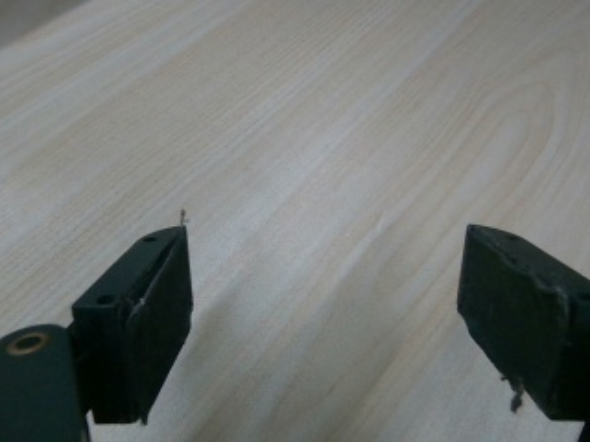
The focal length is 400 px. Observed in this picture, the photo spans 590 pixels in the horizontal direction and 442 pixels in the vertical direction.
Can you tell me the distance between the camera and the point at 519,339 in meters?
0.076

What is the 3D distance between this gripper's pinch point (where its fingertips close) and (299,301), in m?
0.022

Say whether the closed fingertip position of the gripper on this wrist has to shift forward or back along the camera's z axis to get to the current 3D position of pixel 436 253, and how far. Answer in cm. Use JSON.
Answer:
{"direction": "forward", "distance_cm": 2.0}

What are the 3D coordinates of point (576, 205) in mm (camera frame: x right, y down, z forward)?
(103, -6, 146)

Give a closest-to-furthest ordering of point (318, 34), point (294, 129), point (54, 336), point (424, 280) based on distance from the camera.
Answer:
point (54, 336), point (424, 280), point (294, 129), point (318, 34)

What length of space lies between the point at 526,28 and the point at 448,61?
5.0 cm

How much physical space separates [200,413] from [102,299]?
58 millimetres

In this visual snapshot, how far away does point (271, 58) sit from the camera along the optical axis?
170mm

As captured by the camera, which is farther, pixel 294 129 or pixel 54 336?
pixel 294 129

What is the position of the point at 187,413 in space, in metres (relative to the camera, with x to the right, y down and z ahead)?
(-0.029, 0.052, 0.108)

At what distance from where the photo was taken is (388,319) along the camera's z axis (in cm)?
12.3

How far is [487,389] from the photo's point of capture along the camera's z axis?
0.115m

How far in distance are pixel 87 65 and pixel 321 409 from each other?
0.157 metres

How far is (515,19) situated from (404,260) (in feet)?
0.477

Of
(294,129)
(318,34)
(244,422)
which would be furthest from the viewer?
(318,34)

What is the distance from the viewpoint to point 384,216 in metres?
0.139

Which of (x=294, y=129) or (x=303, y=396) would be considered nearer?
(x=303, y=396)

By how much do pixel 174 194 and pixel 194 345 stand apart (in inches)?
2.05

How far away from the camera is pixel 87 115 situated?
151 millimetres

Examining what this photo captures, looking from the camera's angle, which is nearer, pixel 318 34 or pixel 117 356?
pixel 117 356

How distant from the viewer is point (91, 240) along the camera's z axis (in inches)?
5.06

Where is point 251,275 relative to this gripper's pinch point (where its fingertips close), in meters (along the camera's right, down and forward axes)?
(-0.023, 0.010, 0.013)

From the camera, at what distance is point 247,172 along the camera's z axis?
14.4 cm

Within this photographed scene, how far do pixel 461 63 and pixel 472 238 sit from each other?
118 millimetres

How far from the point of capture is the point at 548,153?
0.156m

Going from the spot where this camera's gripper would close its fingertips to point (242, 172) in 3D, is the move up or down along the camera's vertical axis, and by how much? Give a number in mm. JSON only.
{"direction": "up", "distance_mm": 25}

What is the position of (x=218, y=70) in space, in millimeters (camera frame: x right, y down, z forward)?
(-32, -62, 165)
